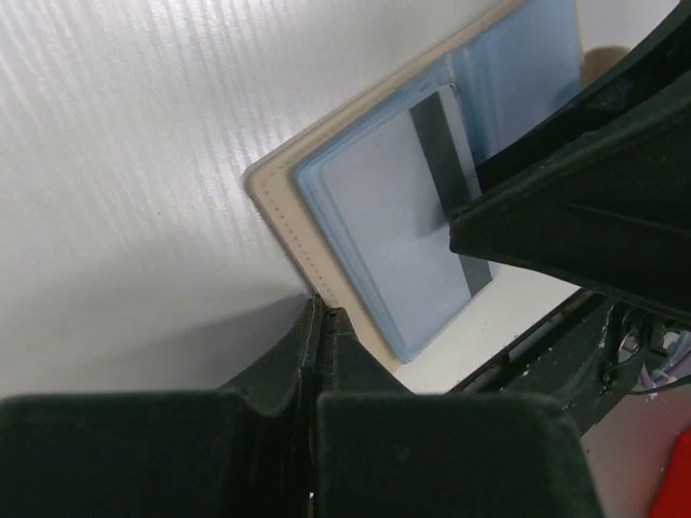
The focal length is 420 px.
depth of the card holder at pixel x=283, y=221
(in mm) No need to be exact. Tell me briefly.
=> That's 130 millimetres.
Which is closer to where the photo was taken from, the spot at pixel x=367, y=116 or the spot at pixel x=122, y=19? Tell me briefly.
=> The spot at pixel x=122, y=19, I think.
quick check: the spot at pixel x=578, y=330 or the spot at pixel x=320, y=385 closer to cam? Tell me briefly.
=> The spot at pixel x=320, y=385 is nearer the lens.
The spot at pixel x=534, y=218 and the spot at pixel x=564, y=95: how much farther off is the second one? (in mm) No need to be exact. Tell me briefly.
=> Just about 55 millimetres.
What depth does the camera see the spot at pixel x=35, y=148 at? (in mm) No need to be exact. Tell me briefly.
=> 94 millimetres or so.
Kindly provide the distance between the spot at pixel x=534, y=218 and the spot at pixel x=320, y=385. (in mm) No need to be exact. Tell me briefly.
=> Approximately 81 millimetres.
